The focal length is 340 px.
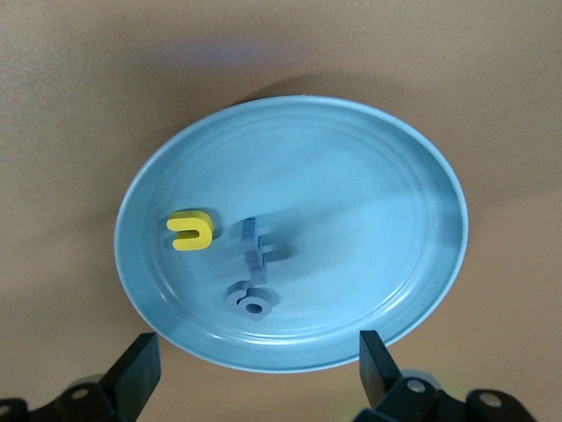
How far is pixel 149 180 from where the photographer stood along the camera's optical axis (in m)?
0.166

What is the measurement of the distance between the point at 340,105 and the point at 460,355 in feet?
0.839

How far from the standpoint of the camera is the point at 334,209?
0.656 feet

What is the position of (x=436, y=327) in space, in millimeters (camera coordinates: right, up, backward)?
(122, -91, -268)

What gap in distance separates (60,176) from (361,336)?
0.578 ft

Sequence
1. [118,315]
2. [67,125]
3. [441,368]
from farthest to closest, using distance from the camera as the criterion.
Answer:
[441,368], [118,315], [67,125]

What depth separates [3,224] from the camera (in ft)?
0.656

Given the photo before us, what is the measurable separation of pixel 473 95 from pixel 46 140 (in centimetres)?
21.9

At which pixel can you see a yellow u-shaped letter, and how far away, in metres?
[190,231], 0.199 metres

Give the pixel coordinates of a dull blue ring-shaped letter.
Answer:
(254,302)

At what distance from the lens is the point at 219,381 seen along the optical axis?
296 mm

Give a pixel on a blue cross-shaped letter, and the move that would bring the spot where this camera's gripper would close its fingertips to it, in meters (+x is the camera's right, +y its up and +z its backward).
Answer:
(255,250), offset (-0.005, 0.038, -0.034)

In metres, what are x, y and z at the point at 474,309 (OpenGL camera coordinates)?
(0.147, -0.075, -0.259)

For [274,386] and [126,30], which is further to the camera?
[274,386]

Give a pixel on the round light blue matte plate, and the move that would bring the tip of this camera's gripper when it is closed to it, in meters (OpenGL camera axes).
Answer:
[421,175], offset (0.085, 0.080, -0.018)

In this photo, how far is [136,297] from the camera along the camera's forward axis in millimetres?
199

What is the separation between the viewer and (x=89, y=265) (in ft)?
0.719

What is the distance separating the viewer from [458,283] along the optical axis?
0.243 meters

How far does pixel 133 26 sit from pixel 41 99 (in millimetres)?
60

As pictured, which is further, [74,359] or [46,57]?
[74,359]

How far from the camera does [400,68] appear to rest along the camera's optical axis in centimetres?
16.2
